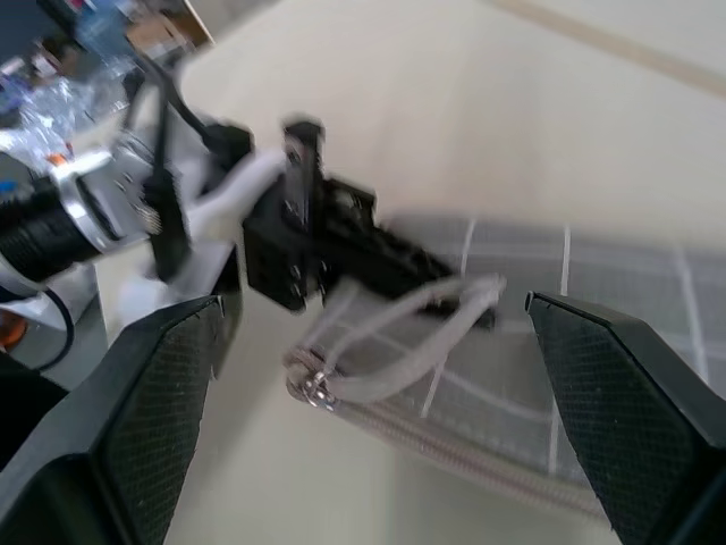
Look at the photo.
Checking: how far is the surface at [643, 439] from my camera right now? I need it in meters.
roughly 0.063 meters
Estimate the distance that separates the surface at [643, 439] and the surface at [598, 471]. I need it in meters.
roughly 0.015 meters
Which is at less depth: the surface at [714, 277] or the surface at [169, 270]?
the surface at [169, 270]
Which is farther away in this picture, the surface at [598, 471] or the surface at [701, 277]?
the surface at [701, 277]
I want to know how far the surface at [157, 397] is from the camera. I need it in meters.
roughly 0.067 meters
